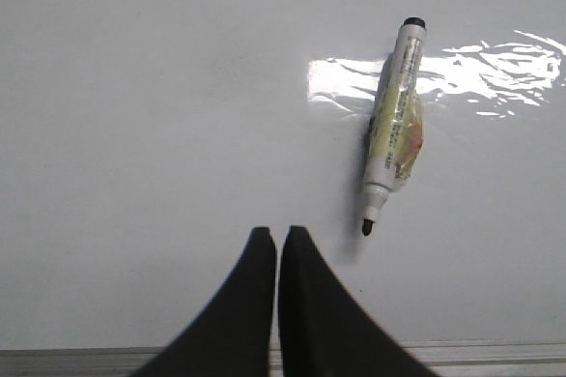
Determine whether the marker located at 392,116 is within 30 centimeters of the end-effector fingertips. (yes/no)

yes

